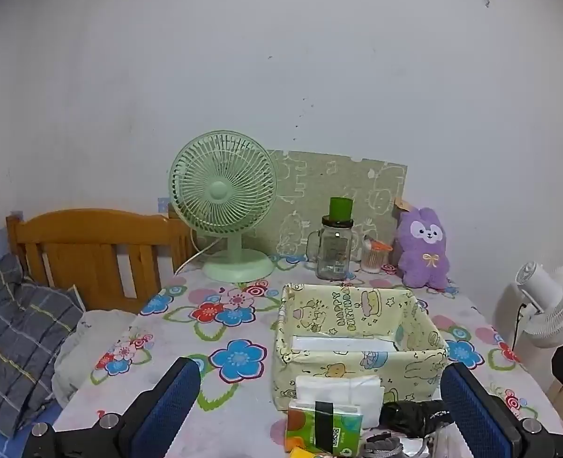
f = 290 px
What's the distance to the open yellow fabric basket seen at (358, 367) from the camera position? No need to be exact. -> 26 centimetres
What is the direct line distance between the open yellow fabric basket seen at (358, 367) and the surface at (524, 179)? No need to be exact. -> 84 centimetres
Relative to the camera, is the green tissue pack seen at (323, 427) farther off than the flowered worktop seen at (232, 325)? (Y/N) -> N
